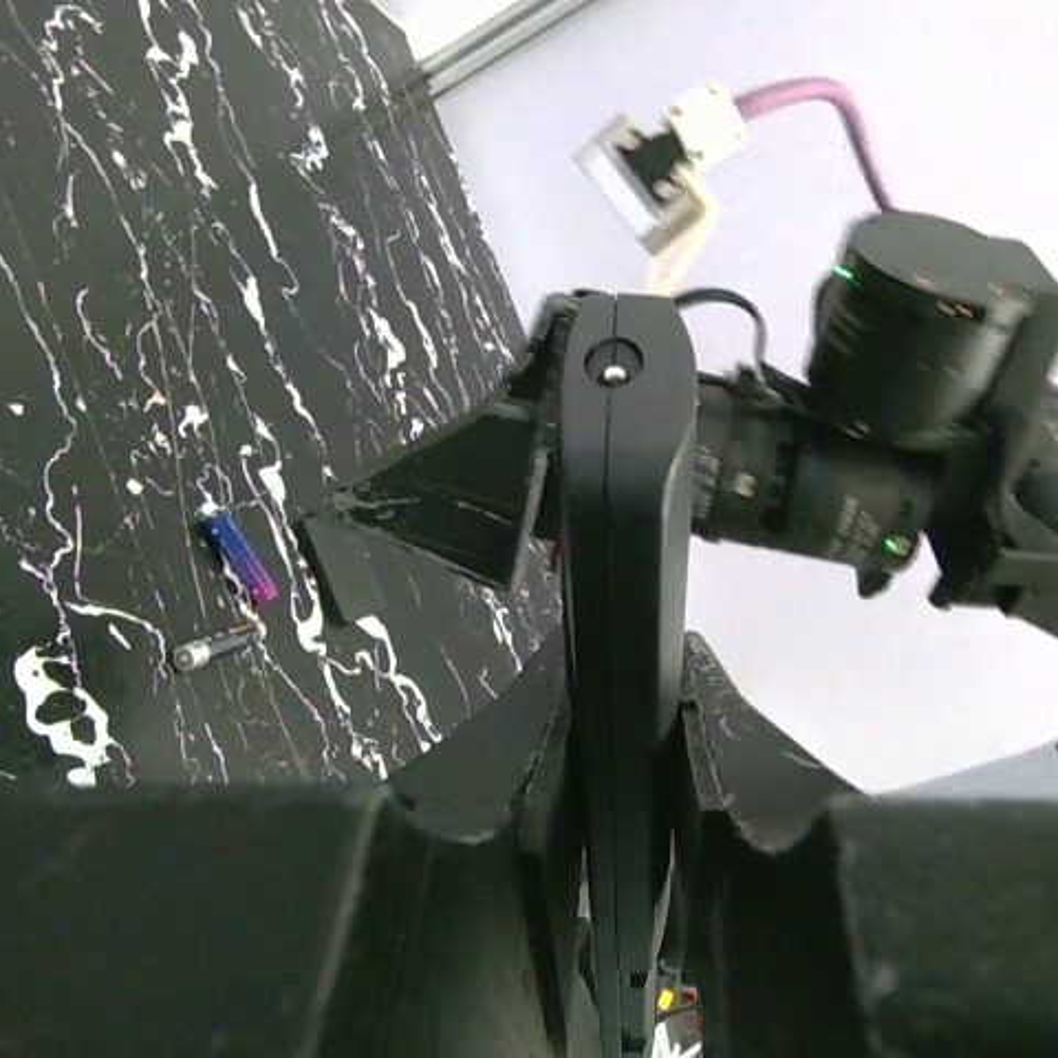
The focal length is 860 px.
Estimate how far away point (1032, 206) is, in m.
0.750
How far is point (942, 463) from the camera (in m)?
0.286
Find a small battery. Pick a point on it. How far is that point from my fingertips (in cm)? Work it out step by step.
Where the fingertips would meet: pixel (627, 648), depth ≈ 14.9 cm
Small battery: pixel (190, 655), depth ≈ 32.5 cm
Forward = object depth − fingertip depth = 32.5 − 14.9 = 17.6 cm
Right of the fingertips ≈ -16.9 cm
Down from the fingertips ≈ 2.6 cm
Distance = √(forward² + right² + down²) = √(17.6² + (-16.9)² + 2.6²) = 24.5 cm
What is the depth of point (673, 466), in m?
0.076
